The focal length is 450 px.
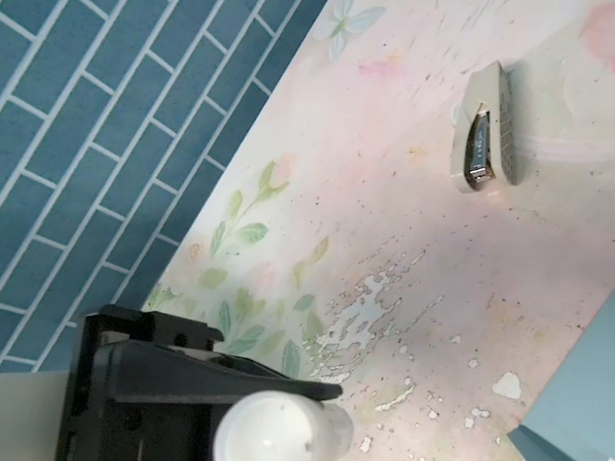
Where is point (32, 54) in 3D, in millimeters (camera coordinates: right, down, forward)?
(-279, -169, 589)

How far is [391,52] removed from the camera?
0.531m

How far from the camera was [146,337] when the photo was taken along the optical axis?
0.215 metres

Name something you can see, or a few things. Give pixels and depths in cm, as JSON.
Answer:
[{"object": "small beige stapler", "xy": [486, 138], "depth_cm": 36.2}]

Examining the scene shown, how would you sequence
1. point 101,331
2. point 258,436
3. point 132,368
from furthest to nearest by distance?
point 101,331
point 132,368
point 258,436

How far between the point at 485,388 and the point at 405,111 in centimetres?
28.3

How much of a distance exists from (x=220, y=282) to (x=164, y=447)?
0.383 m

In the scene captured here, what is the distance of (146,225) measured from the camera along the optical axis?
2.316ft

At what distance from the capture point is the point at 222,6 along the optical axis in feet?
2.190

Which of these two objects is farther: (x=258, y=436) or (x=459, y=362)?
(x=459, y=362)

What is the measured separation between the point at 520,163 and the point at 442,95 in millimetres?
123

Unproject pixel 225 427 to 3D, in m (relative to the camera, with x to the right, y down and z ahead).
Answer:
(-0.021, 0.049, 0.123)

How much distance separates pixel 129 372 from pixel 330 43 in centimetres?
52.7

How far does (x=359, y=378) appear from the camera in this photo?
380mm

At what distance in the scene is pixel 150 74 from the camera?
65.1cm

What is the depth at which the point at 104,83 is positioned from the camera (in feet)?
2.067

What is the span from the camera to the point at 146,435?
186 mm

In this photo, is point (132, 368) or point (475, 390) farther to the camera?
point (475, 390)
